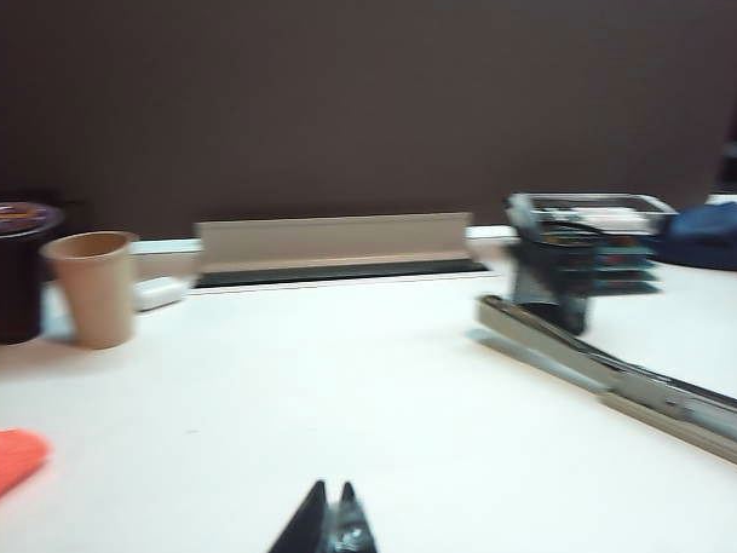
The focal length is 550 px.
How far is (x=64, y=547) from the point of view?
0.309 meters

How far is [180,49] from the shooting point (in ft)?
2.196

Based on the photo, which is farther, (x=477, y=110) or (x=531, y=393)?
(x=477, y=110)

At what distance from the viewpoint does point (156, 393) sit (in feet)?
1.475

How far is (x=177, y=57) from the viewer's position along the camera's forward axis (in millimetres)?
673

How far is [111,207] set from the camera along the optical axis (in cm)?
73.0

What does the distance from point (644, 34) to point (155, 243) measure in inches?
28.54

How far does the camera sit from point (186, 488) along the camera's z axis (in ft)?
1.150

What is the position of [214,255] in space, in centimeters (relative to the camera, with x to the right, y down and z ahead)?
(-20.3, -2.7, 73.3)

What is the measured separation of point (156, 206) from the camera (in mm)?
738

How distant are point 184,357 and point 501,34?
22.01 inches

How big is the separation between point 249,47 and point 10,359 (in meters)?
0.432

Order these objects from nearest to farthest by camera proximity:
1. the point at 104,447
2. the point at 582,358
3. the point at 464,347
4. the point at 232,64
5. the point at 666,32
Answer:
the point at 104,447 < the point at 582,358 < the point at 464,347 < the point at 232,64 < the point at 666,32

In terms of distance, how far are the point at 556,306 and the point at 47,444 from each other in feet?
1.439

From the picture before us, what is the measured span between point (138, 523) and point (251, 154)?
0.506 m

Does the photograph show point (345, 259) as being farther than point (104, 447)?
Yes

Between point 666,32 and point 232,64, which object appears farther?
point 666,32

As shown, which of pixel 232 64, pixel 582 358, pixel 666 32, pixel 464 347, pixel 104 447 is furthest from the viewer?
pixel 666 32

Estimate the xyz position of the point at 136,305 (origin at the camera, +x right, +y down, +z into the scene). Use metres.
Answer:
(-0.243, 0.031, 0.586)

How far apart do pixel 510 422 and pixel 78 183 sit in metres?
0.606

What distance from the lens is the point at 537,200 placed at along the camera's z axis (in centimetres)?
73.2

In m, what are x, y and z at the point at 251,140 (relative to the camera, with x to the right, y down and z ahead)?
(-0.152, -0.176, 0.722)

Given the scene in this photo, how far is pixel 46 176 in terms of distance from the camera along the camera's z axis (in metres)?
0.703
